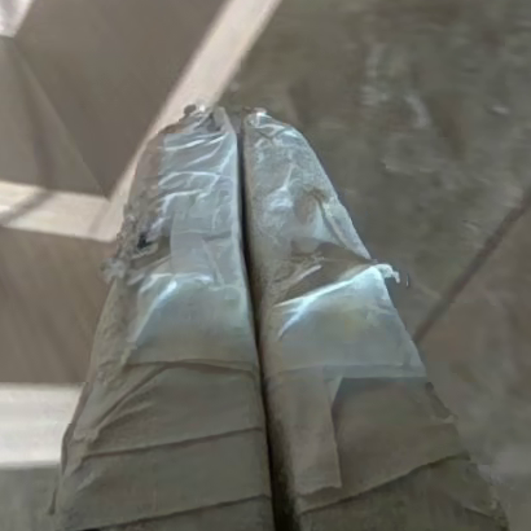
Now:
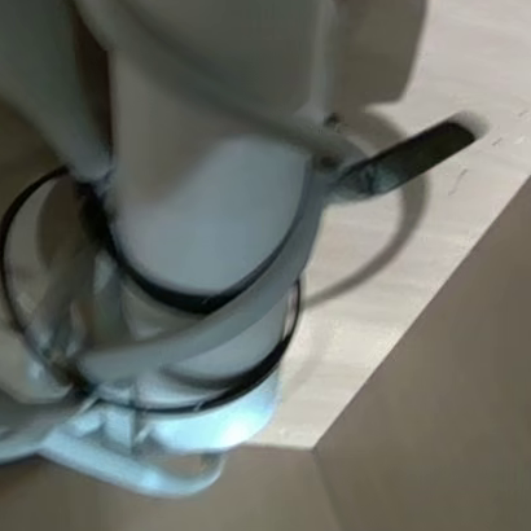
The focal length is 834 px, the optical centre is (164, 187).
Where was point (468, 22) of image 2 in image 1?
out of view
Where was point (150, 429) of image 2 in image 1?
out of view
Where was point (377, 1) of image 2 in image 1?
out of view
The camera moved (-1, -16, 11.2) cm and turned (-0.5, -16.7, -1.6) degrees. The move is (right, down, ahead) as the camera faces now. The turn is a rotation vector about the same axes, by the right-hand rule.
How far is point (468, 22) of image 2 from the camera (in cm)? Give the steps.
Same point in image 1: out of view, so can't triangulate
Depth ≈ 18.8 cm
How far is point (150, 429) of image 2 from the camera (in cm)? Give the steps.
Same point in image 1: out of view, so can't triangulate
Depth ≈ 17.4 cm
